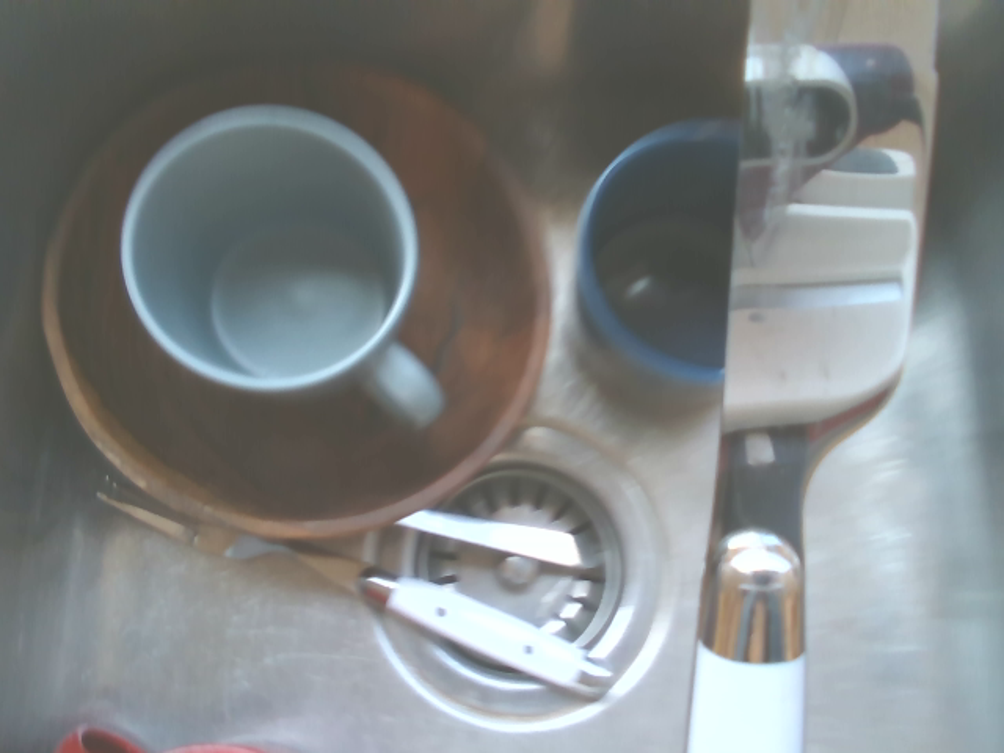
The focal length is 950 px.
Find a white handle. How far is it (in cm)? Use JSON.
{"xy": [487, 631], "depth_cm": 35.7}
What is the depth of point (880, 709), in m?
0.361
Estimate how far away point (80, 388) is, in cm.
33.2
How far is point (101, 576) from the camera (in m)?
0.365
